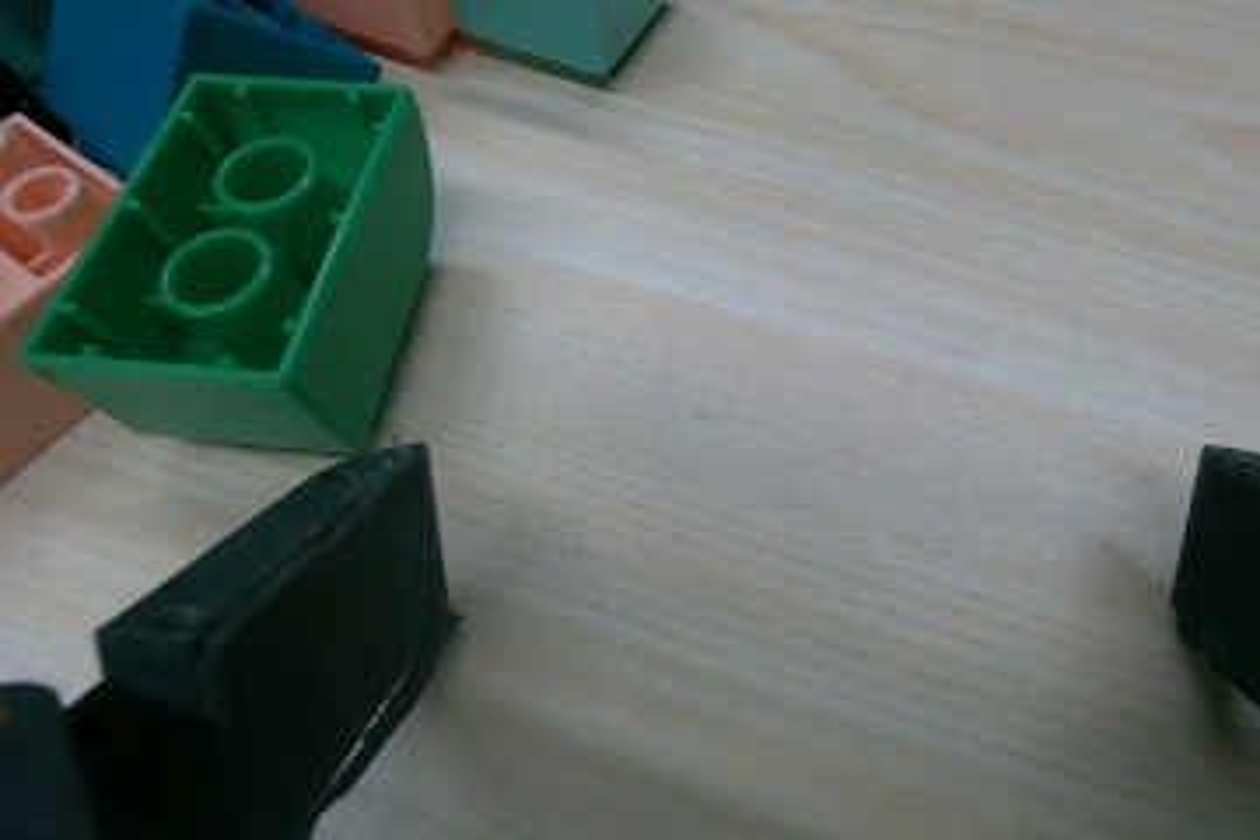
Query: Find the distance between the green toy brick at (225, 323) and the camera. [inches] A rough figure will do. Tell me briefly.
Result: The range from the camera to the green toy brick at (225, 323) is 4 inches.
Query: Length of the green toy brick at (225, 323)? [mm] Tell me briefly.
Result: A ruler laid along the green toy brick at (225, 323) would read about 52 millimeters.
